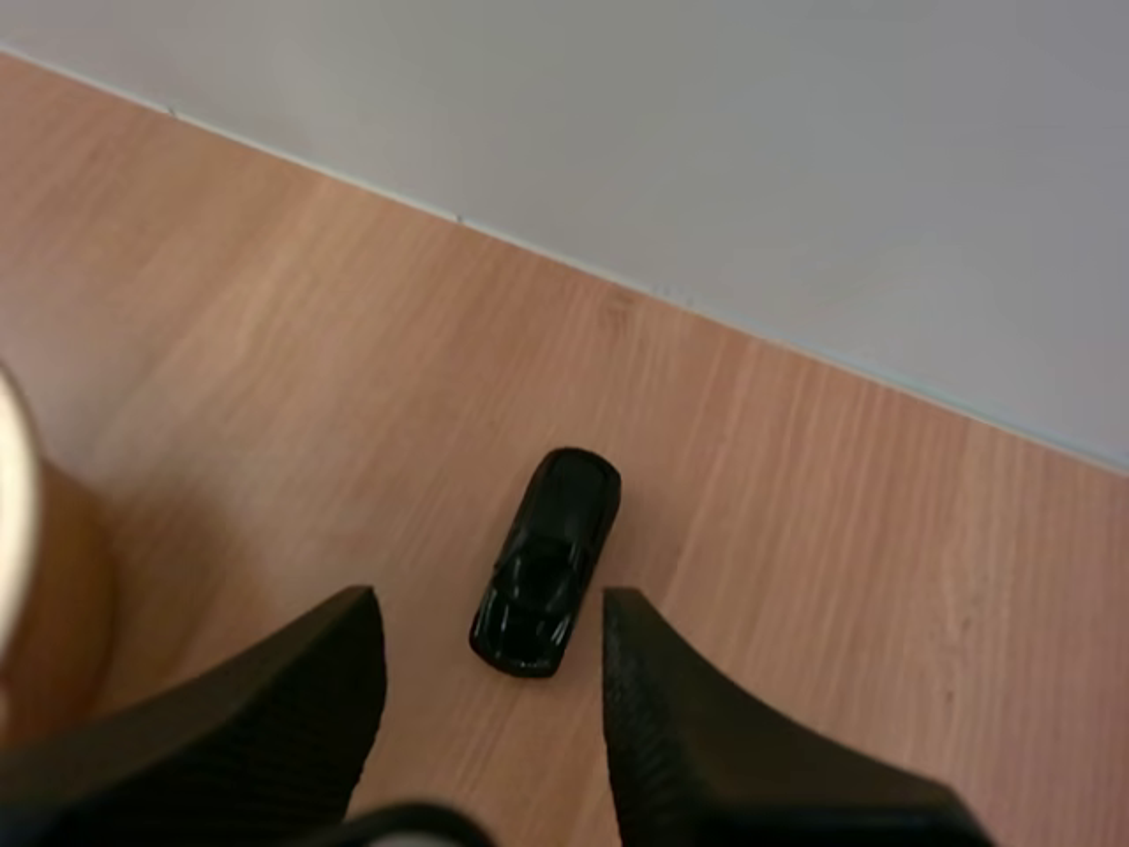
Operator: The car at (551, 549) — how long is it?
Robot: ~6.7 cm
Operator: Is the car at (551, 549) small enough across to fit a 1.2 cm opening? Yes or no?
Robot: no
Operator: What distance is the car at (551, 549) from the camera at?
Robot: ~19.4 cm
